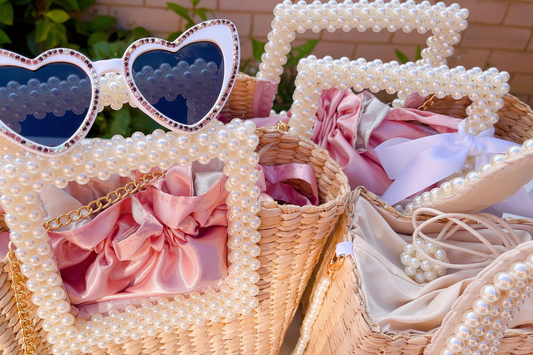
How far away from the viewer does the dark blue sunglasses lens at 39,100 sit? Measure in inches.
approx. 10.3 inches

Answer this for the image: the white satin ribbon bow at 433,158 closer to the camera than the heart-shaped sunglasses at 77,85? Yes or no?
no

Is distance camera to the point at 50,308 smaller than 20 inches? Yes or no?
yes

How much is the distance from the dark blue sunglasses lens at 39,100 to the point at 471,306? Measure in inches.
approx. 10.6 inches

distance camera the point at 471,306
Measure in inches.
approx. 12.4 inches

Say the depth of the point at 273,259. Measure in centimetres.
approx. 34.2 centimetres

